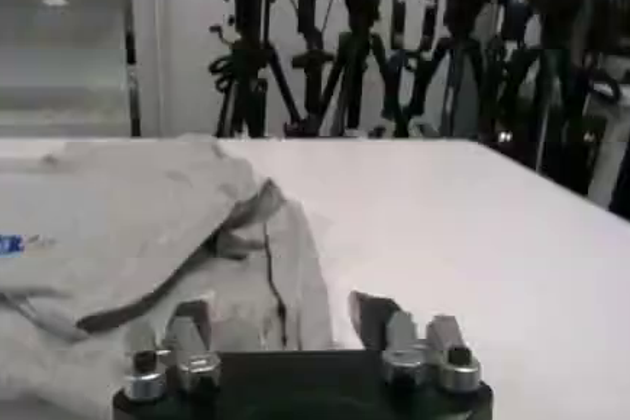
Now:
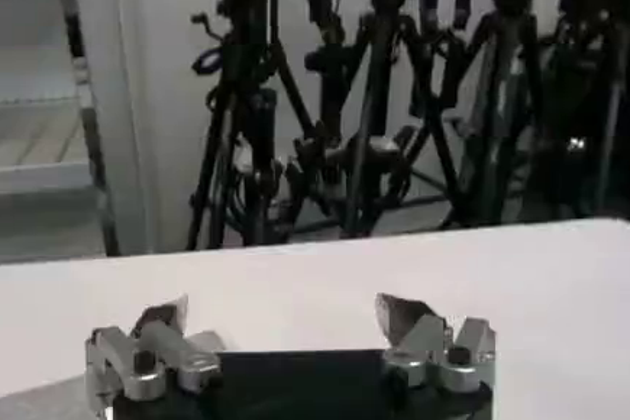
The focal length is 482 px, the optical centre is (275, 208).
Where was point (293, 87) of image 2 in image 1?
[283, 82]
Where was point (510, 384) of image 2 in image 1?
[350, 179]
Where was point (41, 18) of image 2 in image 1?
[96, 26]
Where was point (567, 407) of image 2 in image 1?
[374, 185]
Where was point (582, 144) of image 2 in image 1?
[509, 137]
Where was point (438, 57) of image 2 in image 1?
[405, 71]
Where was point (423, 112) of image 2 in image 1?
[393, 116]
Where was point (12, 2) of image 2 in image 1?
[76, 13]
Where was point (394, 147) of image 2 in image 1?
[366, 137]
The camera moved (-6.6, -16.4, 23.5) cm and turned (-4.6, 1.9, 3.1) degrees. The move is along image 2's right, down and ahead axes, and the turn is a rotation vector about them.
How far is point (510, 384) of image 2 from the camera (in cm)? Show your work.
In image 1: (350, 179)
Lens distortion: small
Without the rotation = (350, 179) rotated by (4.6, -1.9, -3.1) degrees = (332, 137)
Disparity in y = 137 − 384 = -247 px
Pixels from centre = 137 − 208 = -71 px
Depth = (focal length × move down − pixels from centre × move ahead) ÷ disparity = (482 × (-16.4) − (-71) × 23.5) ÷ (-247) = (-7904.8 − (-1668.5)) ÷ (-247) = -6236.3 ÷ (-247) = 25.2 cm
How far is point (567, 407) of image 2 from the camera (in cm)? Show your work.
In image 1: (374, 185)
Lens distortion: small
Without the rotation = (374, 185) rotated by (4.6, -1.9, -3.1) degrees = (356, 141)
Disparity in y = 141 − 407 = -266 px
Pixels from centre = 141 − 208 = -67 px
Depth = (focal length × move down − pixels from centre × move ahead) ÷ disparity = (482 × (-16.4) − (-67) × 23.5) ÷ (-266) = (-7904.8 − (-1574.5)) ÷ (-266) = -6330.3 ÷ (-266) = 23.8 cm
